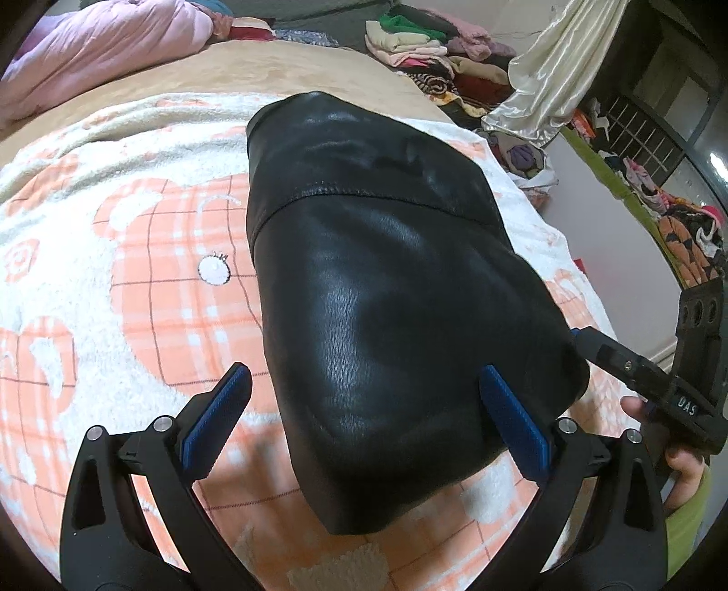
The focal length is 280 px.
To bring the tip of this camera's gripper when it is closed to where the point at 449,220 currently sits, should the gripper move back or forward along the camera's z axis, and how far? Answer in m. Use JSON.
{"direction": "forward", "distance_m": 0.033}

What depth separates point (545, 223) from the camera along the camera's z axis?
0.47m

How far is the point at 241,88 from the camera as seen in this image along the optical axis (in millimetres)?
427

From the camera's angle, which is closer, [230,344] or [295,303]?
[295,303]

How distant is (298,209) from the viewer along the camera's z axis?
13.2 centimetres

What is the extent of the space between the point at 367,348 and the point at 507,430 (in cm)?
6.1

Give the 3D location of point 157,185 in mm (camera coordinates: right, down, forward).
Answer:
(-213, -108, 217)

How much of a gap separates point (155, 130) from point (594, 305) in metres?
0.75

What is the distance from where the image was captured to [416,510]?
0.14 meters

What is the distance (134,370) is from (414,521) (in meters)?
0.20

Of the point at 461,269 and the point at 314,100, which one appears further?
the point at 314,100

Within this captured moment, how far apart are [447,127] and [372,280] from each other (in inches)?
24.07

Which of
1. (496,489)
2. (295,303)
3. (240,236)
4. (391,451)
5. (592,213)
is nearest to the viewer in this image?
(391,451)

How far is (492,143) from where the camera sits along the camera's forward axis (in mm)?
1250

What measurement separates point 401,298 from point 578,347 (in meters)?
0.12

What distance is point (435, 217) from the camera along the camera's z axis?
0.517 feet

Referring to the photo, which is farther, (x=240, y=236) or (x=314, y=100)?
(x=240, y=236)

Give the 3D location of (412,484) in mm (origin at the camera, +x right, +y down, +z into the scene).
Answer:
(19, 74, 87)

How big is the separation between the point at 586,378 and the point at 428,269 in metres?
0.15

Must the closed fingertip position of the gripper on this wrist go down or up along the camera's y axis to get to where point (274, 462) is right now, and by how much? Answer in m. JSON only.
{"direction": "down", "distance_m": 0.066}

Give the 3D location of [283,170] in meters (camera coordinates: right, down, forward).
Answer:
(-0.046, -0.069, 0.148)

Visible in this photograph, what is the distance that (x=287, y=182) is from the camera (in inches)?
5.59

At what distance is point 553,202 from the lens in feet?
4.66

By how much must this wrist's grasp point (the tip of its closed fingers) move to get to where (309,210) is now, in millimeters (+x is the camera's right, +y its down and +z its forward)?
(-26, -73, 1)

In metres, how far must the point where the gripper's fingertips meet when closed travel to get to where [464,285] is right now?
0.06

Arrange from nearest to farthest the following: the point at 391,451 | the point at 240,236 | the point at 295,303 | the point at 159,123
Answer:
the point at 391,451 < the point at 295,303 < the point at 240,236 < the point at 159,123

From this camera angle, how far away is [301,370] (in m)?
0.10
